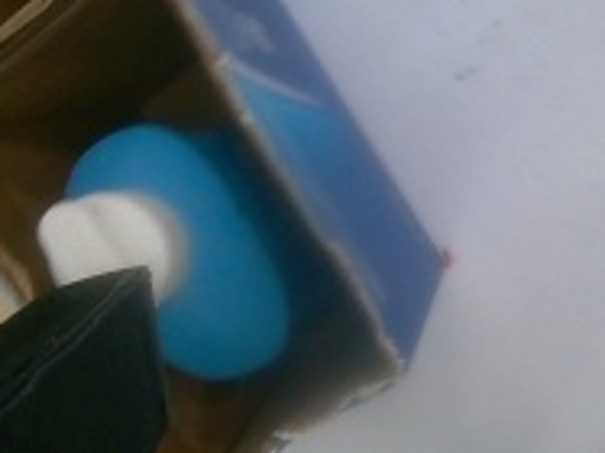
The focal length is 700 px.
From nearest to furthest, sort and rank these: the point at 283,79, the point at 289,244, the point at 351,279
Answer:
the point at 351,279 → the point at 289,244 → the point at 283,79

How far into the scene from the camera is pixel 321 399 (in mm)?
233

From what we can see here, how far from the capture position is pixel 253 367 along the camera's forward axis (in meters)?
0.233

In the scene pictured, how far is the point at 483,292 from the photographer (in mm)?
361

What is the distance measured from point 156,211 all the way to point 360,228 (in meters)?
0.075

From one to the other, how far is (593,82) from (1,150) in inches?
10.15

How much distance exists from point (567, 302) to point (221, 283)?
21.5 cm

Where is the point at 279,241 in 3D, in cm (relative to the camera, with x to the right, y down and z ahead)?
(-0.6, 0.5, 22.9)

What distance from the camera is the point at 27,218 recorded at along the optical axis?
26.3 centimetres

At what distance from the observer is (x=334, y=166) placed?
0.264 metres

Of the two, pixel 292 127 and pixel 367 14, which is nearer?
pixel 292 127

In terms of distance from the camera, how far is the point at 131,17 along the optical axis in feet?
0.894

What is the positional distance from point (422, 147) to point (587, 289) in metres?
0.114

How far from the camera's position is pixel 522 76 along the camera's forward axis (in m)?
0.341

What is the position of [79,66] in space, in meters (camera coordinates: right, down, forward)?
(-0.080, -0.058, 0.281)

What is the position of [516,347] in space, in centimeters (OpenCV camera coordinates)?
(11.4, 6.5, 36.1)

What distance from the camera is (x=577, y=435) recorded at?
0.360m

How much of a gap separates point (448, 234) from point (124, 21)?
182 mm

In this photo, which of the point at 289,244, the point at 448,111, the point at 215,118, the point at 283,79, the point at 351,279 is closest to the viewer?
the point at 351,279

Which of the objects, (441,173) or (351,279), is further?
(441,173)

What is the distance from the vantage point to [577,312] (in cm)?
35.0

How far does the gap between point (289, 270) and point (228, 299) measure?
0.026 meters

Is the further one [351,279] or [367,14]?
[367,14]
